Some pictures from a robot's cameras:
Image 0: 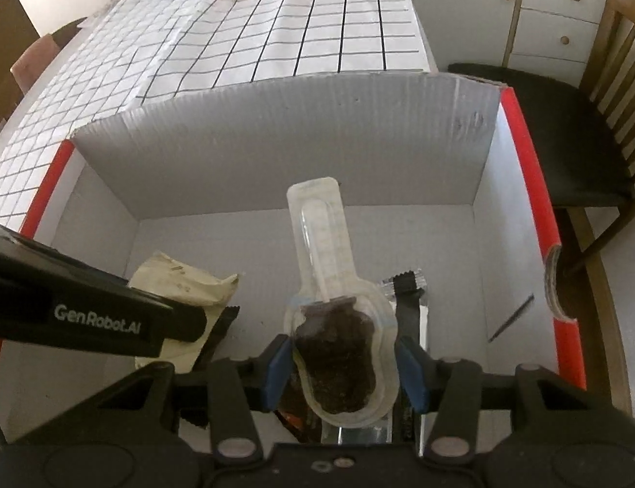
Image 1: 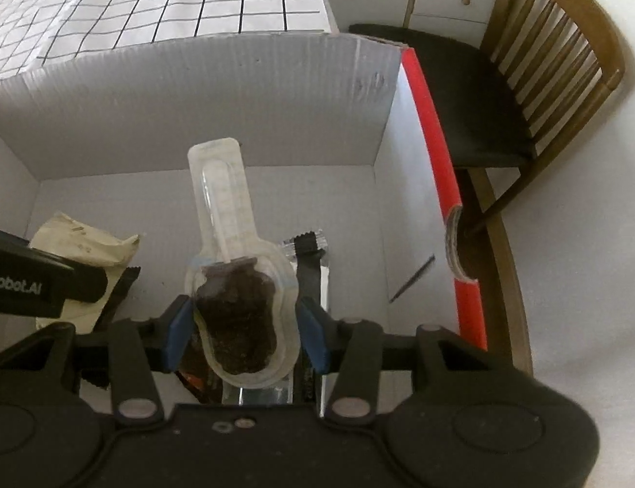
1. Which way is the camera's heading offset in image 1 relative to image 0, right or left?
right
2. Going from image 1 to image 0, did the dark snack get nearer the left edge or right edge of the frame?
right edge
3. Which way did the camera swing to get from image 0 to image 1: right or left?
right
